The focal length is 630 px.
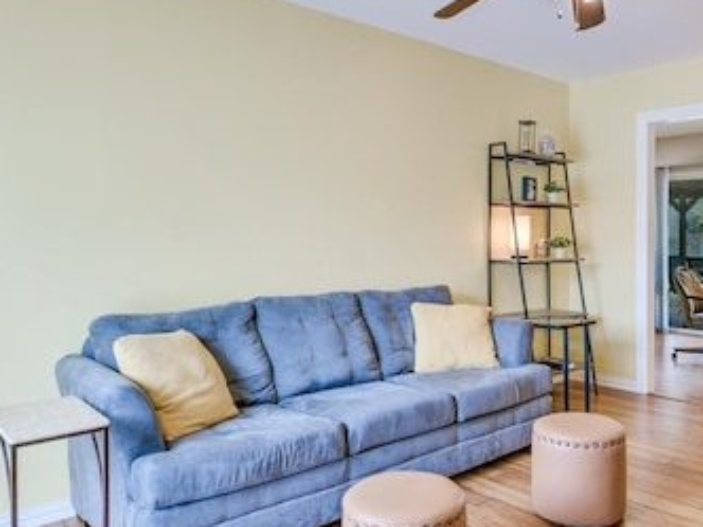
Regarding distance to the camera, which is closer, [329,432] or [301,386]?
[329,432]

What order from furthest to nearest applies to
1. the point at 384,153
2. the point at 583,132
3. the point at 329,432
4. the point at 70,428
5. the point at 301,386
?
1. the point at 583,132
2. the point at 384,153
3. the point at 301,386
4. the point at 329,432
5. the point at 70,428

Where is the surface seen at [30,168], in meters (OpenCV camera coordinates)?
(-1.31, -0.41, 2.88)

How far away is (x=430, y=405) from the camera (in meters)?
2.97

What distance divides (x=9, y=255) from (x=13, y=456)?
1.13 metres

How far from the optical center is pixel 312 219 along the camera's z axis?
371 cm

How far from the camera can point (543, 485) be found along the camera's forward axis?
2.59 meters

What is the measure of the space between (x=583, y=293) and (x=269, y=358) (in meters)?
2.84

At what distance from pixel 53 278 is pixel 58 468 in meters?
0.82

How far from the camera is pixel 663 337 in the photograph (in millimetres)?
7263

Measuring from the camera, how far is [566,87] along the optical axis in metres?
5.08

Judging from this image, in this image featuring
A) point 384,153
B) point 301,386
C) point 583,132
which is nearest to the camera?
point 301,386

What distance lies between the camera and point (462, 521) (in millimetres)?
1953

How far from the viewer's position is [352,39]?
3.82 metres

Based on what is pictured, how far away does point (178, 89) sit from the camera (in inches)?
128

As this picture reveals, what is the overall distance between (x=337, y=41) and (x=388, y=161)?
2.59 ft

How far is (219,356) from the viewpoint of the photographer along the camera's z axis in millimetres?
3084

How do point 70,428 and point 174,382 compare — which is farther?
point 174,382

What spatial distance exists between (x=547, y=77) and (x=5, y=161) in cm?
380

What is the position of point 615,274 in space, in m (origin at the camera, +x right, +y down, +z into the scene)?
(2.14, 0.09, 4.81)

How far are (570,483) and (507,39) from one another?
9.21 feet

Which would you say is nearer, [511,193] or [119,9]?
[119,9]

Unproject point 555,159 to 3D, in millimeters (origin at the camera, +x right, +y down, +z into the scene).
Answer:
(1629, -821, 4754)
